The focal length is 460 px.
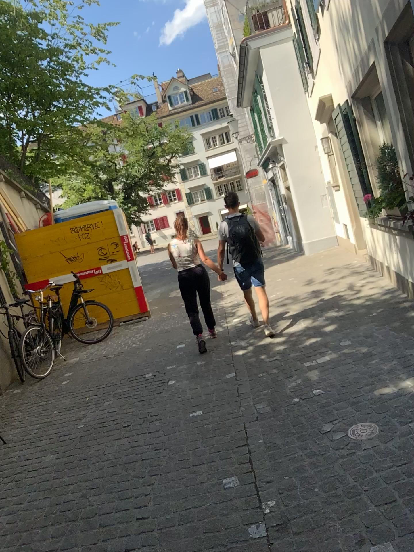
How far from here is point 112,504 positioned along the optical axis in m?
2.67

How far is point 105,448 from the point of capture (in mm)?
3430

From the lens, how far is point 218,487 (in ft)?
8.53

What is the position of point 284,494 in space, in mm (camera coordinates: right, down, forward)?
(396, 1131, 2387)

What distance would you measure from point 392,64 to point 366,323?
2399 millimetres

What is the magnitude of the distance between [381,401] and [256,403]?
966 mm

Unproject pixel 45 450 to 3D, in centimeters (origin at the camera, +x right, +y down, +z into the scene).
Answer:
(-128, 139, 364)

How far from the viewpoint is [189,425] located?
3.53 meters

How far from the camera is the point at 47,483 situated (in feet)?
10.2

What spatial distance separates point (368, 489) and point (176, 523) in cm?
97

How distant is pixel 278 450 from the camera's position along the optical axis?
2807 mm

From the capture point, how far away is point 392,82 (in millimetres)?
3855

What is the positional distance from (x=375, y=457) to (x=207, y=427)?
131cm

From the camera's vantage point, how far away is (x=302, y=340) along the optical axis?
482 centimetres

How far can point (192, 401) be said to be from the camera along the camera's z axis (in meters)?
4.00

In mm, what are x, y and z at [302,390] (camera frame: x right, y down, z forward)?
(728, 897, 3582)
